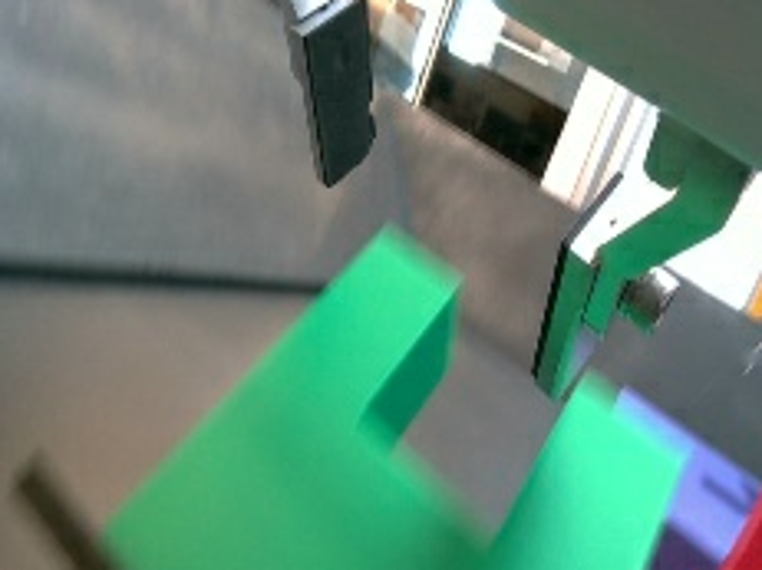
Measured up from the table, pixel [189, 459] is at 0.044 meters.
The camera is 0.116 meters above the table.
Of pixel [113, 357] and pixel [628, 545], pixel [113, 357] is lower.
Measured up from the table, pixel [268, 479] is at 0.050 meters.
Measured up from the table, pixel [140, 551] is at 0.033 meters.
